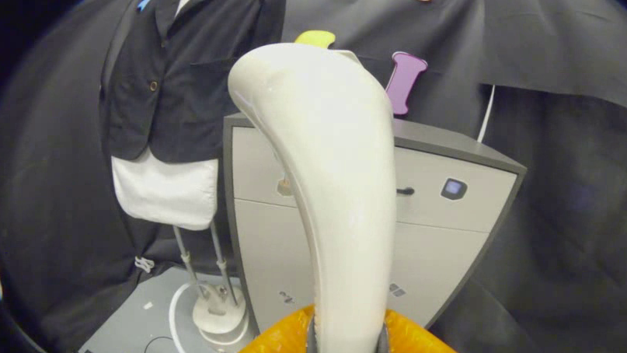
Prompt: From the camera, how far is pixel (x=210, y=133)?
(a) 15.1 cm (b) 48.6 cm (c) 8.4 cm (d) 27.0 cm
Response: (b) 48.6 cm

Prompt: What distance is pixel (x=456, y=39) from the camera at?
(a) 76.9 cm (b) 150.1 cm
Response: (a) 76.9 cm

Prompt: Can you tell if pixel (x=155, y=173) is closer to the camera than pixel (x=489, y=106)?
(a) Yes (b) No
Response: (a) Yes

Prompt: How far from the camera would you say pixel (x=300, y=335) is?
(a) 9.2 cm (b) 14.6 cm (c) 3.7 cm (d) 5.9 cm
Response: (a) 9.2 cm

